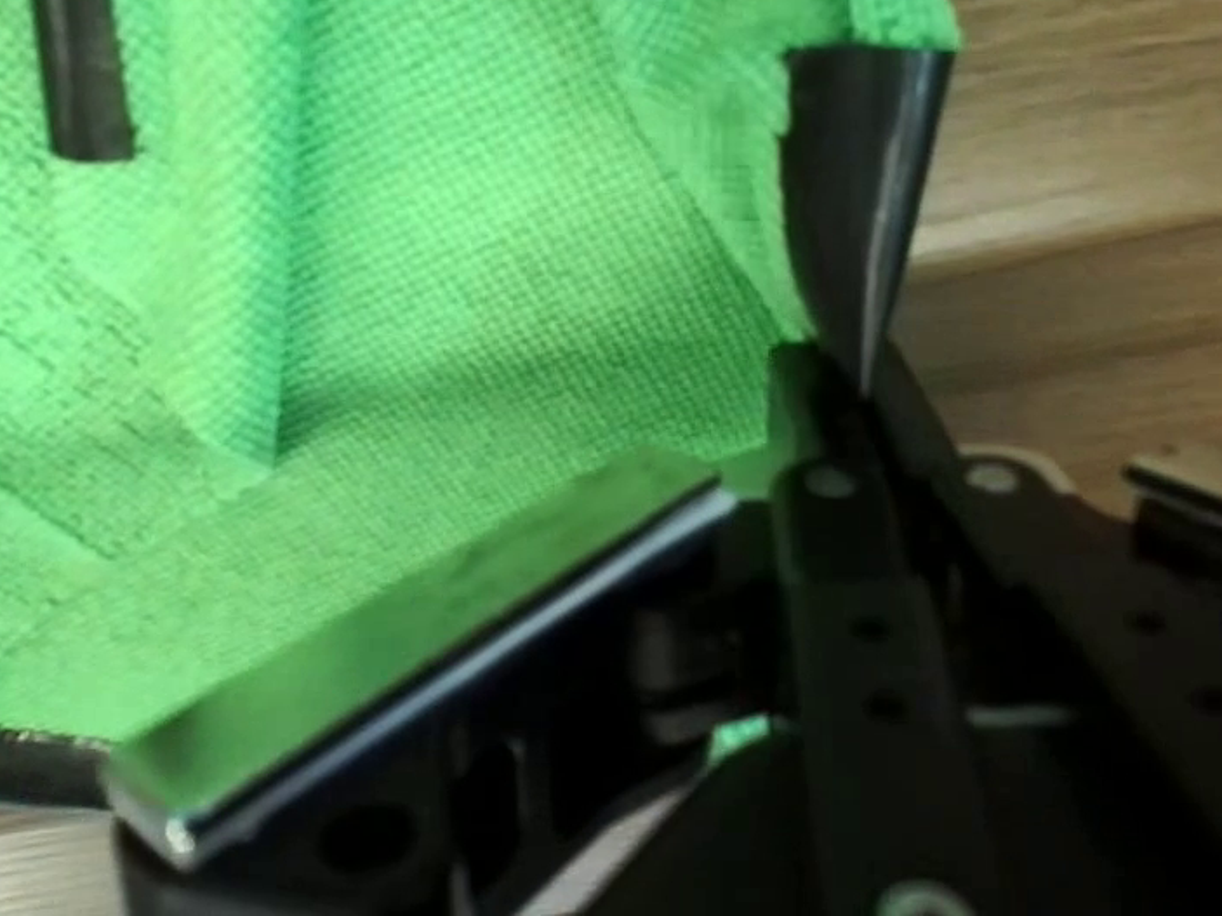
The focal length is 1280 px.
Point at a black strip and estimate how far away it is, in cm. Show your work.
Pixel: (854, 169)
Edge pixels: (814, 336), (873, 45)
Size in pixels = √((873 - 814)² + (336 - 45)²) = 297 px
Actual size ≈ 3.4 cm
Depth = focal length × actual size / size in pixels = 1280 × 3.4 / 297 = 14.7 cm
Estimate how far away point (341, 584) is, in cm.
18.8
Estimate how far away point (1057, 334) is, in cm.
20.6
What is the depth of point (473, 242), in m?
0.172
